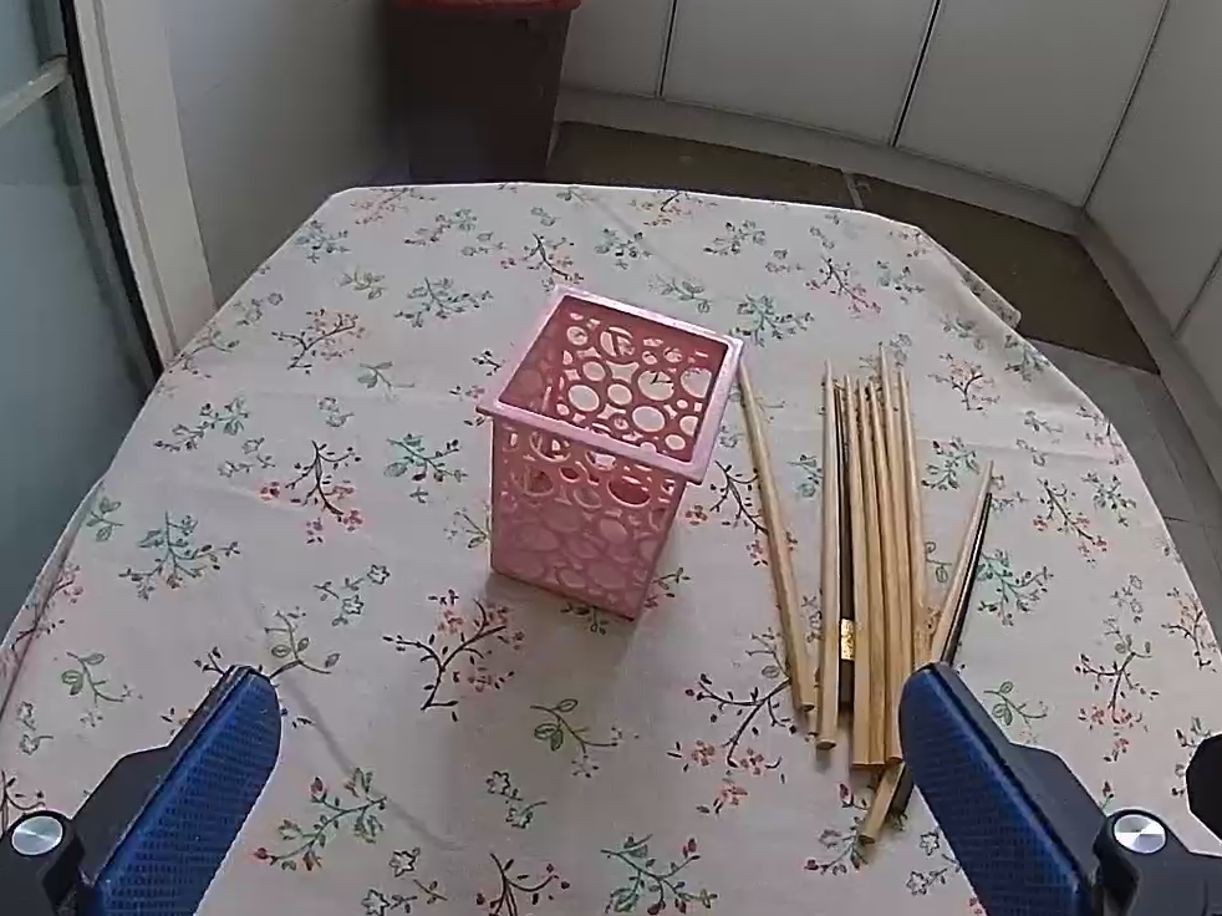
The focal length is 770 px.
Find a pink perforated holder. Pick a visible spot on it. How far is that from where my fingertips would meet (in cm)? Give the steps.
Where the fingertips would meet: pixel (592, 664), depth ≈ 13.1 cm
Pink perforated holder: pixel (610, 405), depth ≈ 32.7 cm
Ahead = object depth − fingertip depth = 32.7 − 13.1 = 19.6 cm
Right of the fingertips ≈ 0.7 cm
Down from the fingertips ≈ -6.0 cm
Distance = √(ahead² + right² + down²) = √(19.6² + 0.7² + (-6.0)²) = 20.5 cm
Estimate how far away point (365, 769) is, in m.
0.262
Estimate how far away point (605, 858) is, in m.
0.250
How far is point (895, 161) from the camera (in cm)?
117.9
